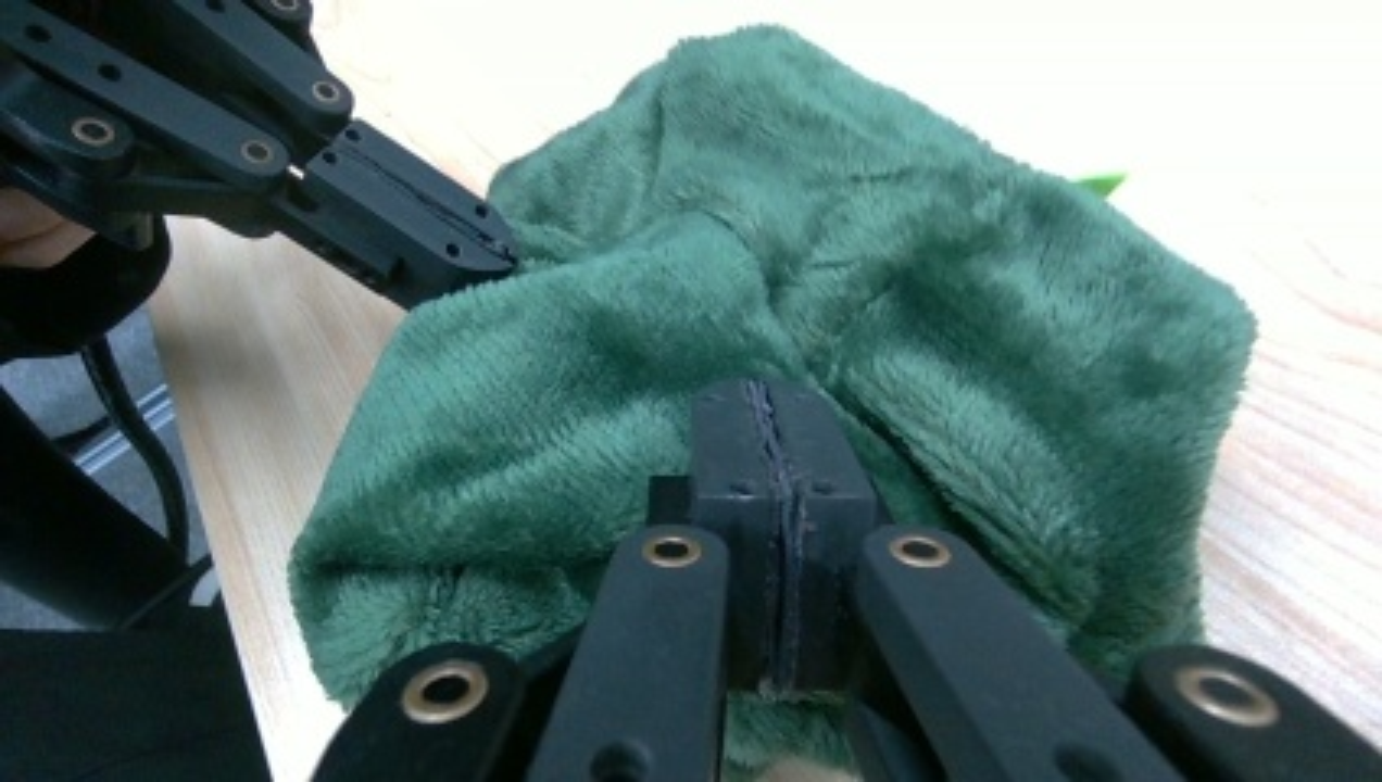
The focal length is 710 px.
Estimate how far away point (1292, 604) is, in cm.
12.3
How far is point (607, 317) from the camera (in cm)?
11.4
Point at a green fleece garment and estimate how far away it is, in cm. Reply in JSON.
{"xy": [774, 229], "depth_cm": 13.5}
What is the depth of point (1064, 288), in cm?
11.9
